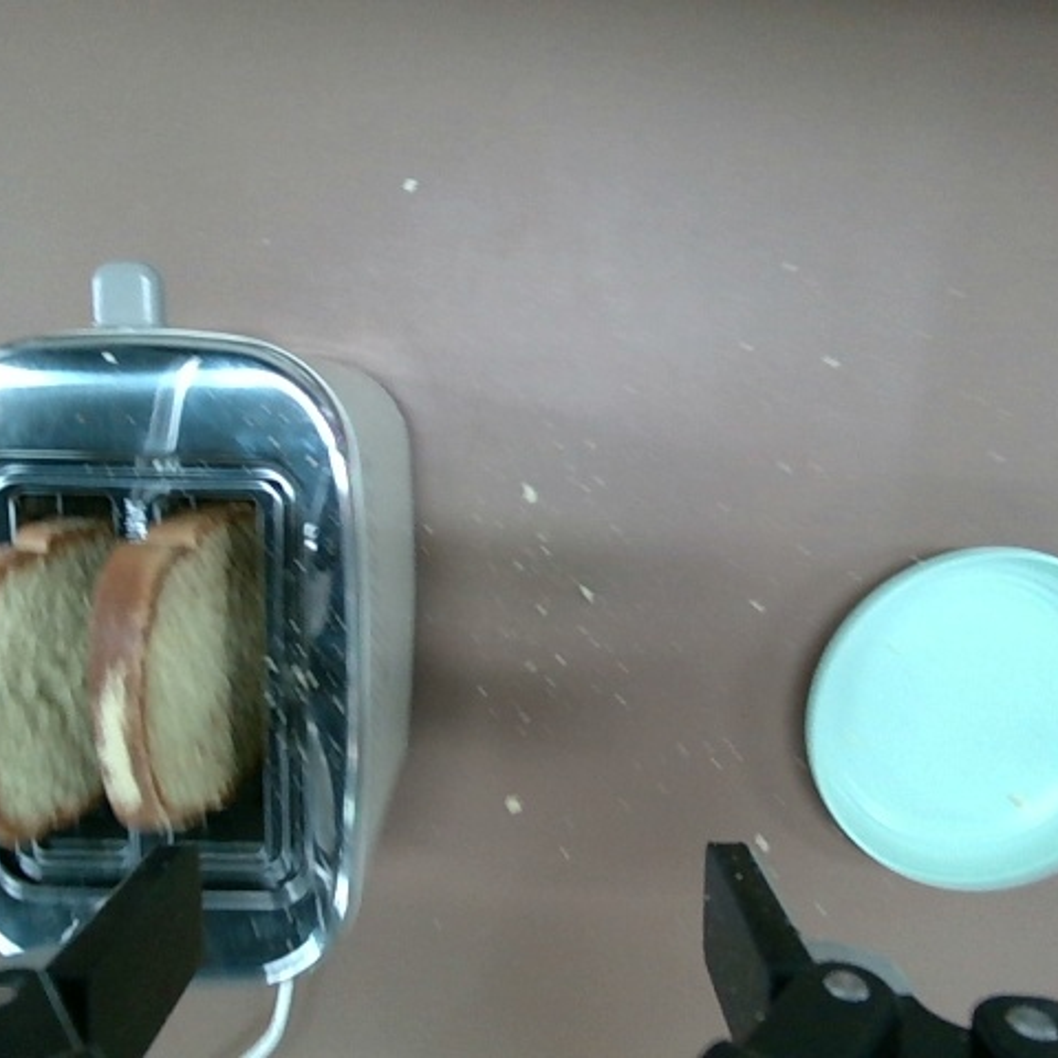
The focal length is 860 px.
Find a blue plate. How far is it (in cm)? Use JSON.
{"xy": [990, 706], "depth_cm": 49.3}
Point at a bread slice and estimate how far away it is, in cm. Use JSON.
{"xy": [14, 770], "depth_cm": 27.7}
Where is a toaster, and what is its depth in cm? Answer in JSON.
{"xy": [128, 419], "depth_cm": 29.2}
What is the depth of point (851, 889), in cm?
51.4
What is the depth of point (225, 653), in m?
0.315
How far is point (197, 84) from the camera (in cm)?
44.7
